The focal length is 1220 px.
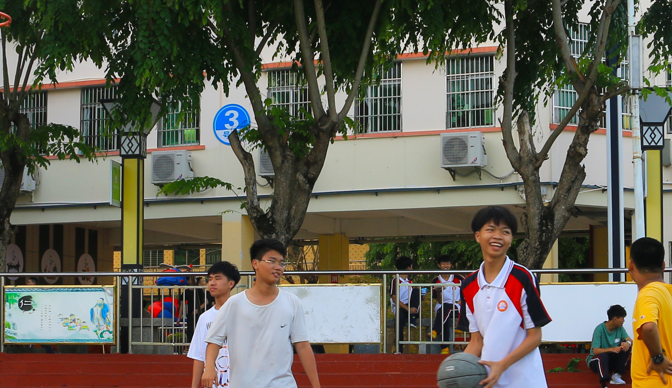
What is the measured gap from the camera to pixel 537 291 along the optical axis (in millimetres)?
6228

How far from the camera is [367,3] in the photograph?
17.2 meters

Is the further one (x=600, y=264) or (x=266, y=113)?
(x=600, y=264)

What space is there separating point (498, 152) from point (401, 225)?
3.92 meters

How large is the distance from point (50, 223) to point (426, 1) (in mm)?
15093

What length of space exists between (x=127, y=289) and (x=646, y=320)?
10.8m

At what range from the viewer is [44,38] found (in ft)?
55.4

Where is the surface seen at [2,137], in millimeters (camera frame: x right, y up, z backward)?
(-5529, 940, -20118)

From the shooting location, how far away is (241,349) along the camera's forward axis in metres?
7.81

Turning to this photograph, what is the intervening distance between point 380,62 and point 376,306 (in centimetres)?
348

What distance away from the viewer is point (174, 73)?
51.5ft

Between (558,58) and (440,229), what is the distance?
1013cm

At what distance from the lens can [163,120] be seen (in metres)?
26.0

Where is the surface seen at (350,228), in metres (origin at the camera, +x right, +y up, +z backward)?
(0.34, -0.79, -28.27)

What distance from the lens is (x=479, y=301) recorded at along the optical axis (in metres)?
6.53

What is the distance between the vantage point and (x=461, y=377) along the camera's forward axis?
20.1ft

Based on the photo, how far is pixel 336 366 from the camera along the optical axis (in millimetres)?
15836

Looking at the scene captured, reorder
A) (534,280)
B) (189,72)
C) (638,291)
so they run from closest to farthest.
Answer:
(534,280)
(638,291)
(189,72)

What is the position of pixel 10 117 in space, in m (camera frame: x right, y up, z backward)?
(-5.52, 1.30, -20.59)

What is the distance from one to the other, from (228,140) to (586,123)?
243 inches

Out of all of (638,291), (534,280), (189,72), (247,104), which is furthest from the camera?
(247,104)

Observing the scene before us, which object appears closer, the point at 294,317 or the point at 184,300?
the point at 294,317

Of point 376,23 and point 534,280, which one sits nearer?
point 534,280
